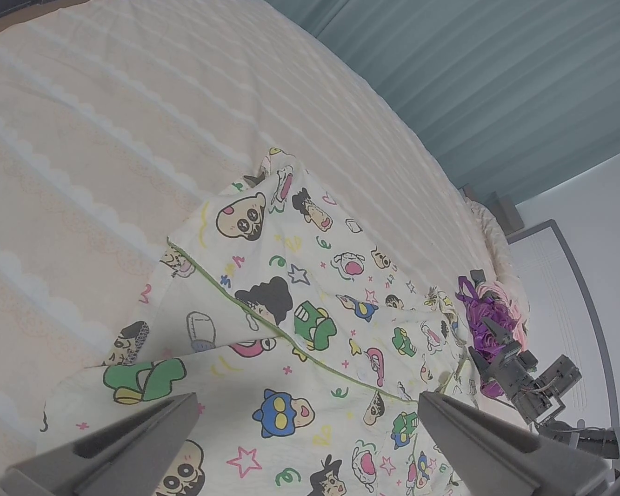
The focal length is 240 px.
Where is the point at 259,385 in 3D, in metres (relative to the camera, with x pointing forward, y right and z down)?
(0.165, -0.039, 0.105)

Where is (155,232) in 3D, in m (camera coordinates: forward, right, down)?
(0.177, -0.125, -0.015)

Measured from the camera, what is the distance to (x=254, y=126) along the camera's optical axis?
317 millimetres

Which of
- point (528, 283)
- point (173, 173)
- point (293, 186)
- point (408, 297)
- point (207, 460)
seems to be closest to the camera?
point (207, 460)

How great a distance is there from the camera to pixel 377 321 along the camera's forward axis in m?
0.289

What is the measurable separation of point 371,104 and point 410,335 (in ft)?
2.653

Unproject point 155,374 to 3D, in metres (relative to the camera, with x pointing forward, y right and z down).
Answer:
(0.114, -0.092, 0.072)

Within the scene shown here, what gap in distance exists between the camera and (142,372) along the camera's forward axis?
110mm

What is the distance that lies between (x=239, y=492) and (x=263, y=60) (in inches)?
26.38

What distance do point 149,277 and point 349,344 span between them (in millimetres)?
195

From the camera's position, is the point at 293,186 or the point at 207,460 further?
the point at 293,186

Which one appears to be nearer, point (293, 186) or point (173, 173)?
point (173, 173)

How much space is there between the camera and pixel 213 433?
127 millimetres

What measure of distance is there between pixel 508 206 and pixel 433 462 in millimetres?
1891

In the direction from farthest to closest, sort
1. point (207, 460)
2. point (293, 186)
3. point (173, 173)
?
1. point (293, 186)
2. point (173, 173)
3. point (207, 460)

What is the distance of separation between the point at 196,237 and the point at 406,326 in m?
0.306

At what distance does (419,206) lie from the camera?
614 mm

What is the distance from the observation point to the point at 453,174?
4.780 feet

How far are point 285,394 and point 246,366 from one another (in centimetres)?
4.5

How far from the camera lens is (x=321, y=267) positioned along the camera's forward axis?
273mm

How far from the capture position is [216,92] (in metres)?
0.304

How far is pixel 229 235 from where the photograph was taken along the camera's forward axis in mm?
195

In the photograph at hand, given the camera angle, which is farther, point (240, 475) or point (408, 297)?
point (408, 297)
